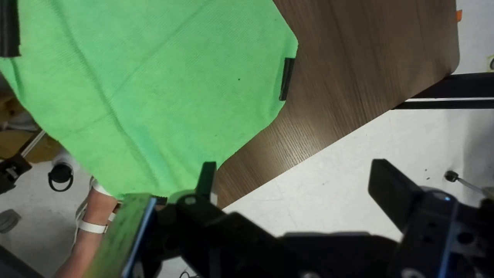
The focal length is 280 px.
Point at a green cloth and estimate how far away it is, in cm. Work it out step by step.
Position in the image: (143, 77)
Edge pixels: (18, 98), (278, 98)
Span in pixels = 278 - 18 = 260 px
Real span ≈ 25.9 cm
Distance from the camera = focal length × real span / span in pixels = 280 × 25.9 / 260 = 27.9 cm
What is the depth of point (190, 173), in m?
0.34
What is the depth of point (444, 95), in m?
0.39
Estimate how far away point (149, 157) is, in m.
0.32
